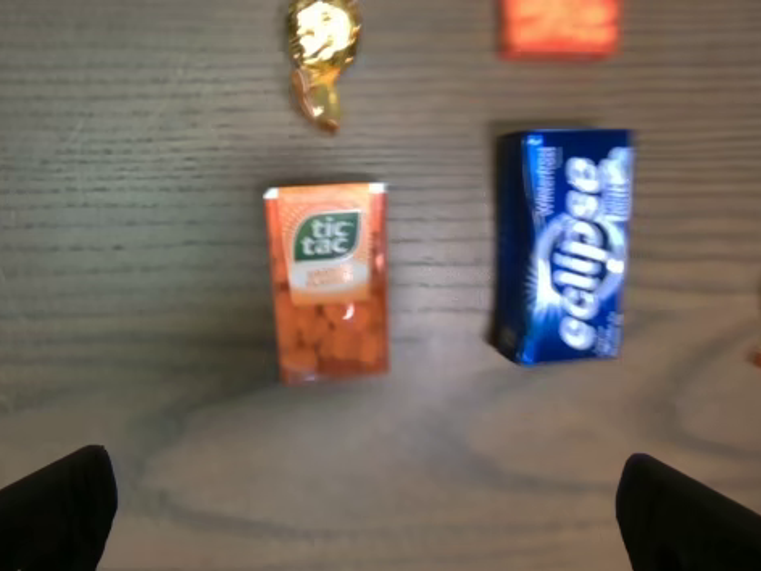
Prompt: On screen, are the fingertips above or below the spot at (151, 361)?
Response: below

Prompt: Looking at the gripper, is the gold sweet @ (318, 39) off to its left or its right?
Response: left

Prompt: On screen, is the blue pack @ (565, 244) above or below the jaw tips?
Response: above

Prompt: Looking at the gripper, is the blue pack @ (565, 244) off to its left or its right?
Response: right

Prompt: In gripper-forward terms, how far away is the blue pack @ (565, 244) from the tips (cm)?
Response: 9.1

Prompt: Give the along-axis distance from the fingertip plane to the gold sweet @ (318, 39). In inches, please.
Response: 4.1

